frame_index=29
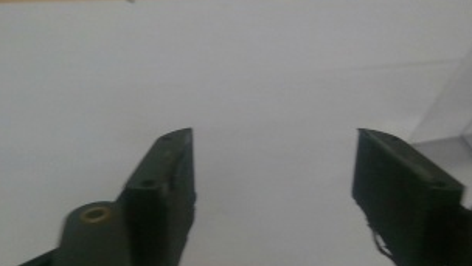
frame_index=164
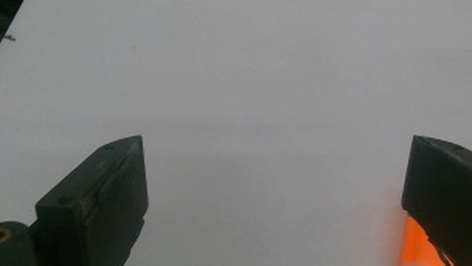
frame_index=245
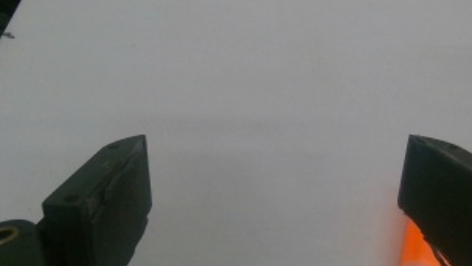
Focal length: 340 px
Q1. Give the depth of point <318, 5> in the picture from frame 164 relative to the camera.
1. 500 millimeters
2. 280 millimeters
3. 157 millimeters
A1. 2.

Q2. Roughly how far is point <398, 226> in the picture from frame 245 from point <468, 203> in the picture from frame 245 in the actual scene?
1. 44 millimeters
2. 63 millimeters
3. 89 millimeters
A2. 3.

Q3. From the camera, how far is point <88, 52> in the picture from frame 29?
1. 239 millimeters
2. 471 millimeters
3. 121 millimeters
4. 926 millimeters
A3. 1.

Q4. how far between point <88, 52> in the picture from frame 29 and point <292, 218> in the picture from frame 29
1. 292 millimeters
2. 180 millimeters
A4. 2.

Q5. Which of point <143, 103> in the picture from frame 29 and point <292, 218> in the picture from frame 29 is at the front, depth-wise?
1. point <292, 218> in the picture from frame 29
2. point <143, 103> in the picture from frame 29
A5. 1.

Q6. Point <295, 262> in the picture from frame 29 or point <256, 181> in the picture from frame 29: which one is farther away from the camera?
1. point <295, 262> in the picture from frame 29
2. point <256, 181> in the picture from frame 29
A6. 2.

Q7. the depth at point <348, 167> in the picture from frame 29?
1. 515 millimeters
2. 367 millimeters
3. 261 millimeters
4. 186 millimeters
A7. 4.

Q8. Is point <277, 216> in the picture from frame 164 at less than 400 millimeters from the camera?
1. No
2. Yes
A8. 2.

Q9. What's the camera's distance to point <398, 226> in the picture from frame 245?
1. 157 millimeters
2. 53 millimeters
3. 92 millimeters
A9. 1.

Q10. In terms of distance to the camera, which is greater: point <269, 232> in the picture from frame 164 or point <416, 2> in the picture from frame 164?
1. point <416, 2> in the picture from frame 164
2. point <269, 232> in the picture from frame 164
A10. 1.

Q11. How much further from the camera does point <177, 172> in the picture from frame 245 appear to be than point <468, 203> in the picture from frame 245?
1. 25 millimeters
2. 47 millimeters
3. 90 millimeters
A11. 3.

